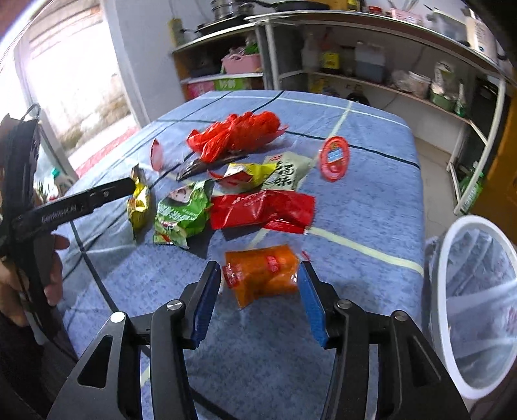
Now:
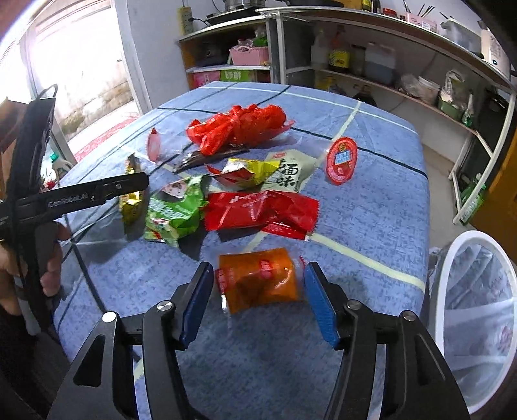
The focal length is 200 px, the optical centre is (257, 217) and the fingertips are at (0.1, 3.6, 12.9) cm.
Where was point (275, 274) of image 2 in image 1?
[281, 268]
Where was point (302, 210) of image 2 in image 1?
[300, 206]
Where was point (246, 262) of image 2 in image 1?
[251, 258]
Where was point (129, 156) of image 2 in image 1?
[133, 168]
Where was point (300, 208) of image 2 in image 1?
[298, 205]
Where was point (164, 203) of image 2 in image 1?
[171, 208]
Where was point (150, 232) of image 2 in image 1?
[158, 236]
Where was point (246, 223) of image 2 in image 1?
[248, 221]
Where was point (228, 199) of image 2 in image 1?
[231, 201]
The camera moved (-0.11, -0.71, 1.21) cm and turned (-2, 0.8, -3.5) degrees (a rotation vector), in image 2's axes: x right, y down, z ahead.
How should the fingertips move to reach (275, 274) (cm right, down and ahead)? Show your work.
Match in image 1: (281, 268)
Lens distortion: too large to triangulate
Estimated depth ≈ 11.7 cm
Right of the camera ≈ 1.1 cm
Down from the camera ≈ 3.5 cm
Offset = (right, down, depth) - fingertips = (1.1, 3.5, 11.7) - (0.1, 3.6, 12.9) = (1.0, -0.1, -1.2) cm
If I closed now, would that point be between the fingertips? yes
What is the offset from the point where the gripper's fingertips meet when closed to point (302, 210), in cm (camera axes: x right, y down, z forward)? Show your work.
Match in image 1: (300, 206)
Lens distortion: small
Without the rotation = (300, 206) rotated by (2, -0.8, 3.5) degrees = (298, 202)
Disparity in y = 202 - 210 = -8 px, too small to triangulate
Estimated depth ≈ 14.7 cm
Right of the camera = (x - centre x) × depth / focal length = (302 - 257) × 14.7 / 200 = 3.3 cm
Down from the camera = (y - centre y) × depth / focal length = (210 - 217) × 14.7 / 200 = -0.5 cm
Offset = (right, down, depth) - fingertips = (3.3, -0.5, 14.7) - (0.1, 3.6, 12.9) = (3.2, -4.1, 1.8) cm
If I closed now, would that point be between the fingertips? no
